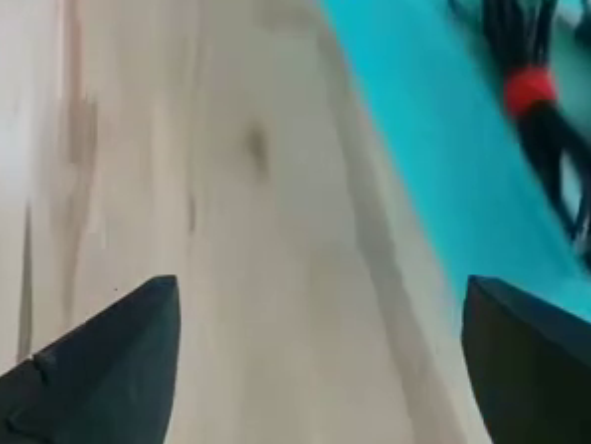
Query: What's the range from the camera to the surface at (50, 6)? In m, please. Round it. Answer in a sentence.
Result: Looking through the camera, the surface at (50, 6) is about 0.26 meters away.
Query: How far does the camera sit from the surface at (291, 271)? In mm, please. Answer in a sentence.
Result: The surface at (291, 271) has a depth from the camera of 227 millimeters.
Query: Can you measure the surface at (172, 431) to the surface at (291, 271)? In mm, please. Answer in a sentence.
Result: The direct distance between the surface at (172, 431) and the surface at (291, 271) works out to 67 millimeters.
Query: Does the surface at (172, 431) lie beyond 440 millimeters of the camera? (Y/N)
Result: N
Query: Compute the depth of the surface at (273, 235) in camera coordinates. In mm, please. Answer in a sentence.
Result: The surface at (273, 235) appears at a camera distance of 232 millimeters.
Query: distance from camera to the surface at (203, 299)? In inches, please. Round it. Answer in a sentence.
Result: The surface at (203, 299) lies at roughly 8 inches from the camera.
